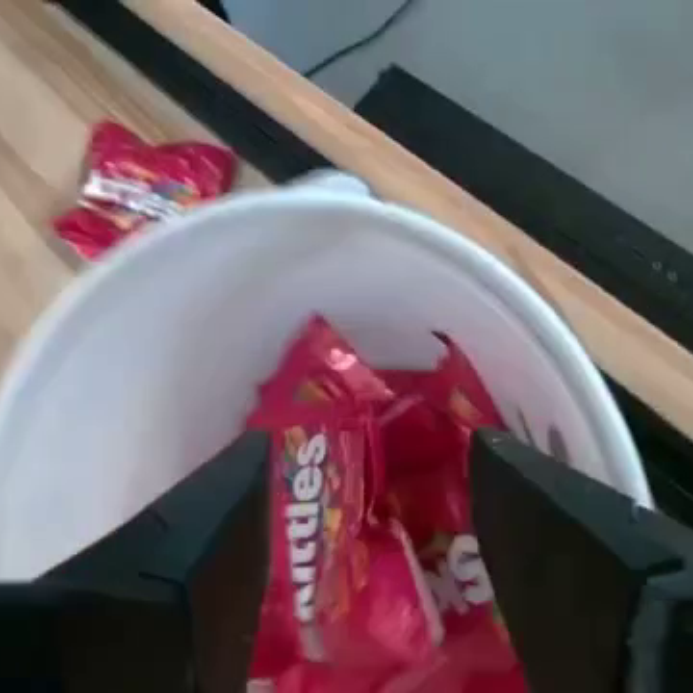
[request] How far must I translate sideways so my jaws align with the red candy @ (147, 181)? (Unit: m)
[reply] 0.089 to the left
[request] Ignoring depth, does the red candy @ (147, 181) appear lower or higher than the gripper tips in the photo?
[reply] higher
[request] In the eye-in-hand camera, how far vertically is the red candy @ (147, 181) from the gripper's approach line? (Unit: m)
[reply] 0.026 up
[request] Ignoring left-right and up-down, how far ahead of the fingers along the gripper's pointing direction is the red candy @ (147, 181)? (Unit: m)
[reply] 0.194
